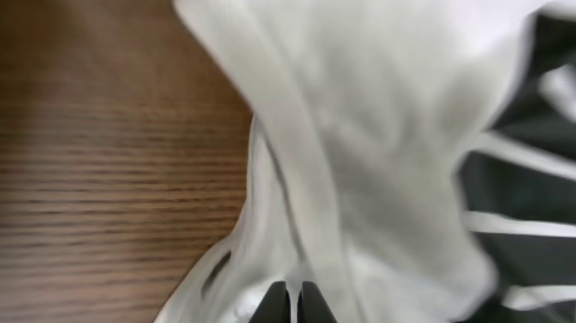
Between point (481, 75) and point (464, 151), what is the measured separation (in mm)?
24

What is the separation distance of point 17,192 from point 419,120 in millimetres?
111

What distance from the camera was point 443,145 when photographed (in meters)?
0.121

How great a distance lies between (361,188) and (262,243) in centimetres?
3.3

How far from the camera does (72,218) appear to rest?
103mm

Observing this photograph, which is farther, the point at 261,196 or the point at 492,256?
the point at 492,256

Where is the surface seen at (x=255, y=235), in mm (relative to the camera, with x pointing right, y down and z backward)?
(-9, 21, -113)

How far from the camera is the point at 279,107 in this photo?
0.349 feet

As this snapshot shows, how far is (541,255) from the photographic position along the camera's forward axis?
141 millimetres

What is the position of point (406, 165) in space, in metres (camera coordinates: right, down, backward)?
(0.036, 0.001, -0.119)

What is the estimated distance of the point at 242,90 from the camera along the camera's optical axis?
10.3 cm

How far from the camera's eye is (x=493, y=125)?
0.124m

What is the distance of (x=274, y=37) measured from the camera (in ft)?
0.335

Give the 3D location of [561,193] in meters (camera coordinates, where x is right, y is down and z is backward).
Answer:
(0.099, 0.011, -0.137)

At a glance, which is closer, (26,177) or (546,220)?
(26,177)

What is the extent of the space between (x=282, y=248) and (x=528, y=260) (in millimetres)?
95

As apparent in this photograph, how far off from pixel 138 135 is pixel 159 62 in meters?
0.020

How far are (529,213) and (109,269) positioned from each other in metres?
0.139

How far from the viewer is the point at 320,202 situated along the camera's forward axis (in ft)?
0.376

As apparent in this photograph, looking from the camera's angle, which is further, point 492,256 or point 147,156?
point 492,256

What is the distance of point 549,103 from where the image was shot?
128 mm
